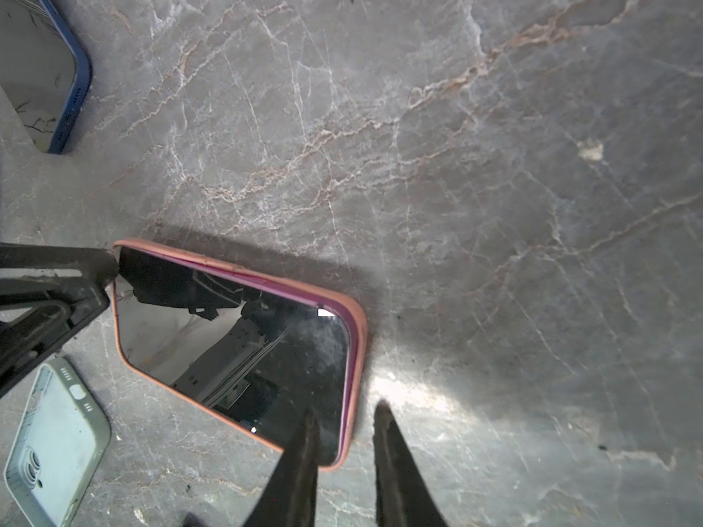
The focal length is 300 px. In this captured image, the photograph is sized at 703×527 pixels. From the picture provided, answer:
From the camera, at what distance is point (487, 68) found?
0.329ft

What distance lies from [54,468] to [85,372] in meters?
0.099

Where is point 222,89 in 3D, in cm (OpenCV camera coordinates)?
(-6.1, -7.8, 14.1)

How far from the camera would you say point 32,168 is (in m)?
0.211

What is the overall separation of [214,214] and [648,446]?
0.187 metres

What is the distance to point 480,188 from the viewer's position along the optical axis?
0.106m

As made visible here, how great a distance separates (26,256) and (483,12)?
0.707 ft

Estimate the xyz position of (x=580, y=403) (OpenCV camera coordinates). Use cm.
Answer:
(7.6, 4.3, 10.4)

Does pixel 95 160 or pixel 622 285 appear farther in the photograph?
pixel 95 160

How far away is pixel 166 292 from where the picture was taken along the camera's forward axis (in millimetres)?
157

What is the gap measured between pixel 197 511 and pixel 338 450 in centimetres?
12.5

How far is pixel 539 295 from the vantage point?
0.104m

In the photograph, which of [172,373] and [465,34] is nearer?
[465,34]

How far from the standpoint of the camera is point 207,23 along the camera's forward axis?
0.139 meters

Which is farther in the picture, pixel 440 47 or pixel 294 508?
pixel 440 47

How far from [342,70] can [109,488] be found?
30.3cm

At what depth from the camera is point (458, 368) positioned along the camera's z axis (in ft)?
0.383

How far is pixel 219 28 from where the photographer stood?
0.137 metres

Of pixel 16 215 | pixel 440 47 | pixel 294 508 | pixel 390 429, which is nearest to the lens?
pixel 294 508

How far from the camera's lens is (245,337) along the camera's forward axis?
0.140m

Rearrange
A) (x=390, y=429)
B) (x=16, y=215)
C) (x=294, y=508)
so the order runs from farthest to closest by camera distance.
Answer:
1. (x=16, y=215)
2. (x=390, y=429)
3. (x=294, y=508)

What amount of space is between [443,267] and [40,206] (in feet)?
0.918

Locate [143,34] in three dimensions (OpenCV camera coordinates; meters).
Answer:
(-0.110, -0.114, 0.155)
